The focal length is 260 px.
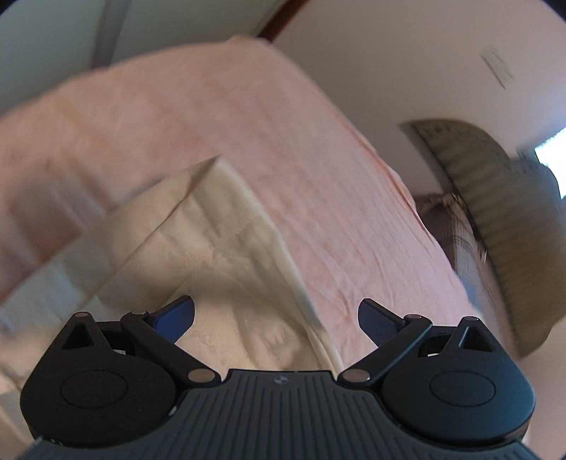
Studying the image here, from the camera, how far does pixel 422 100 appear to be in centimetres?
91.3

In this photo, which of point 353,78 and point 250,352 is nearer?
point 250,352

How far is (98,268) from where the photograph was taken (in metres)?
0.135

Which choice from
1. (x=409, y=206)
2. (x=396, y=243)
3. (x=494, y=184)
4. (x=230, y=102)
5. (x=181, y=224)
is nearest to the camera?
(x=181, y=224)

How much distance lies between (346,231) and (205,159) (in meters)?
0.178

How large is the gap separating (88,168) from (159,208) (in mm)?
63

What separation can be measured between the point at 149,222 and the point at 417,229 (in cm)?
45.8

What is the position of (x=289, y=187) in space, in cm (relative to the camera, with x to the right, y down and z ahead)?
(0.9, -5.2, 26.8)

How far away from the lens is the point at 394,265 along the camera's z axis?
1.157ft

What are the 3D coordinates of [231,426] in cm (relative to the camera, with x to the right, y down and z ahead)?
(-1.0, 4.0, 4.5)

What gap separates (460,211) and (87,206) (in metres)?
1.251

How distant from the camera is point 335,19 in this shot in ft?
2.789

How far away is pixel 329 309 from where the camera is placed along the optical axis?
249 mm

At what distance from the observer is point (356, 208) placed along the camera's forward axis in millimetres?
335

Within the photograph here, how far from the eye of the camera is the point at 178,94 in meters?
0.215

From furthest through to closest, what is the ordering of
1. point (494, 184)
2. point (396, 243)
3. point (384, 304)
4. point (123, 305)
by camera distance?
point (494, 184)
point (396, 243)
point (384, 304)
point (123, 305)

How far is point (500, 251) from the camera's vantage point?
1.068m

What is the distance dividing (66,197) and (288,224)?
0.191m

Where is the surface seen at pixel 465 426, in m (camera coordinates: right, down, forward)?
(0.039, 0.040, 0.035)

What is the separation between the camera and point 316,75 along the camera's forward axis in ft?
3.518

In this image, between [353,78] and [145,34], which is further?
[353,78]

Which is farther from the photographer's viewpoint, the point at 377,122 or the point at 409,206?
the point at 377,122

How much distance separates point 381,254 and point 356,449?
1.074 feet
